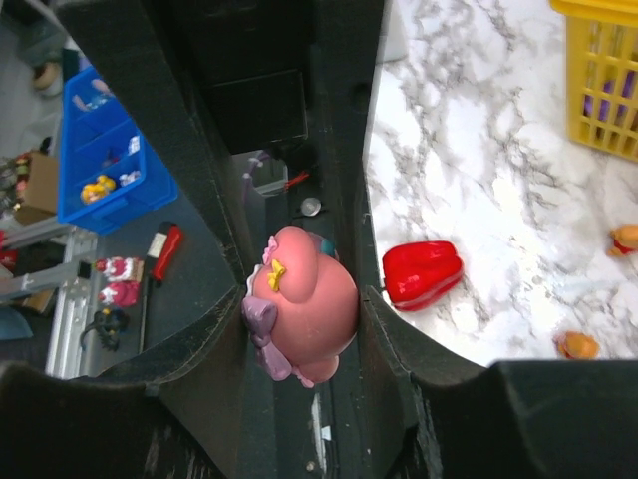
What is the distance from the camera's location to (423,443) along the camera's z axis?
61mm

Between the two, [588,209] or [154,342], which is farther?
[154,342]

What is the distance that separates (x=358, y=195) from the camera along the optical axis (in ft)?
0.469

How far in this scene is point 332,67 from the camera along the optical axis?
117 mm

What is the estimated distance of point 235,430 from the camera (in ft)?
0.395

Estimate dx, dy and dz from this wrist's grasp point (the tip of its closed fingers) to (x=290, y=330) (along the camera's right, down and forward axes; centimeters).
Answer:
(-0.4, 0.9, -2.4)

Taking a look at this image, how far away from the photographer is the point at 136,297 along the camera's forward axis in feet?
2.105

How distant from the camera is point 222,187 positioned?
0.137 metres

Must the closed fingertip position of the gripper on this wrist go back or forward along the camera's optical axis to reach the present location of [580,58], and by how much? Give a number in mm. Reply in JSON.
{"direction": "forward", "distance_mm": 176}

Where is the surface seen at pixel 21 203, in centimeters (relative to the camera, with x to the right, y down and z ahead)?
(-123.7, -15.8, 159.2)

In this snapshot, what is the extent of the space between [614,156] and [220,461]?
1.691 feet

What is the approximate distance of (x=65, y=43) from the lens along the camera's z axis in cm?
214.4

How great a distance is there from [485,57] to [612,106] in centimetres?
23.0

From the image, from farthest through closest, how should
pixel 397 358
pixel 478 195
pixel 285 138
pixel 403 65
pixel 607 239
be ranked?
pixel 403 65 > pixel 478 195 > pixel 607 239 > pixel 285 138 > pixel 397 358

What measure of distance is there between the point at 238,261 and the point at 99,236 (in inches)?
28.50

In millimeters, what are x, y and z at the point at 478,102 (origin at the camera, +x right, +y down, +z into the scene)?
(213, -188, 526)

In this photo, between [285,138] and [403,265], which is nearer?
[285,138]

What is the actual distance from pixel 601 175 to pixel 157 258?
639 mm

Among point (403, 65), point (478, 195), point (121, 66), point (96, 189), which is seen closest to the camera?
point (121, 66)

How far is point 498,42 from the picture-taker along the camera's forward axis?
541 millimetres

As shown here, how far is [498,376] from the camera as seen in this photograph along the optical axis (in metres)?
0.040

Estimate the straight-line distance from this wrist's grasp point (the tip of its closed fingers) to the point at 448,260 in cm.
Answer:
31.3

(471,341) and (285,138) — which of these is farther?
(471,341)

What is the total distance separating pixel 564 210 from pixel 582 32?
205mm

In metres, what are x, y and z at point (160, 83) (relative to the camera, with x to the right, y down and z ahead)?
(-0.046, -0.045, 0.111)

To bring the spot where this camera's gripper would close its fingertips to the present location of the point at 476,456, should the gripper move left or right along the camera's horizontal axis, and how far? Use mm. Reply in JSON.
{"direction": "right", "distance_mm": 25}

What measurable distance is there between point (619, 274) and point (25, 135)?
8.954 feet
